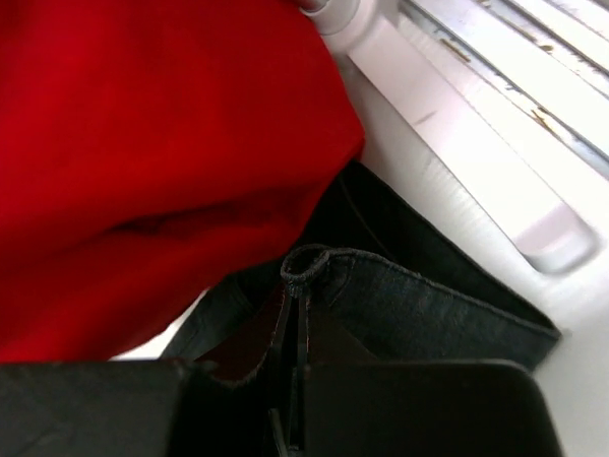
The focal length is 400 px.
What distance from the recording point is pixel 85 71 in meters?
0.121

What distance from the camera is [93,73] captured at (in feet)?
0.399

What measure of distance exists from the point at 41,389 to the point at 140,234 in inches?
4.21

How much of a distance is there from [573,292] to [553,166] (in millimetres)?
63

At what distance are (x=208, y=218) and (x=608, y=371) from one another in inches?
7.67

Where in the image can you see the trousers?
[434, 305]

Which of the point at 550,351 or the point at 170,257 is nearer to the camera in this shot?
the point at 170,257

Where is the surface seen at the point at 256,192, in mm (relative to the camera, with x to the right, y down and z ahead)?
(-19, -14, 158)

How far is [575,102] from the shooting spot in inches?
7.61

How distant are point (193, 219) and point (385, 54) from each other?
0.153 meters

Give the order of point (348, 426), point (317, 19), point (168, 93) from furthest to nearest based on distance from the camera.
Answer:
1. point (317, 19)
2. point (168, 93)
3. point (348, 426)

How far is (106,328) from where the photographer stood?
0.406 ft

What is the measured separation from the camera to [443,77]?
21.5cm

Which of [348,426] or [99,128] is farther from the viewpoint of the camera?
[99,128]

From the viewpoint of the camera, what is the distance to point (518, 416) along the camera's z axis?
3.0cm

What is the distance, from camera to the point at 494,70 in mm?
215

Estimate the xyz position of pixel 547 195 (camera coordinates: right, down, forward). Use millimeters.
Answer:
(113, -15, 183)

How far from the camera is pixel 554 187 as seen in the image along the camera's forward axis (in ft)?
0.638
